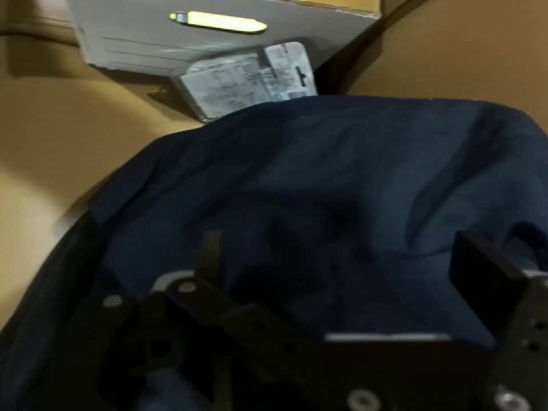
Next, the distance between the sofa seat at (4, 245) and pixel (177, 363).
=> ~0.52 metres.
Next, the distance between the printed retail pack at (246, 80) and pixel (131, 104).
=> ~0.18 metres.
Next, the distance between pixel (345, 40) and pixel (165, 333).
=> ~0.48 metres.
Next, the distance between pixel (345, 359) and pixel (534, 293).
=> ~0.06 metres.
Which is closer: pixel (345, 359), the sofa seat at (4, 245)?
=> Pixel (345, 359).
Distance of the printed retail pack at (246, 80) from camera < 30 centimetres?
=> No.
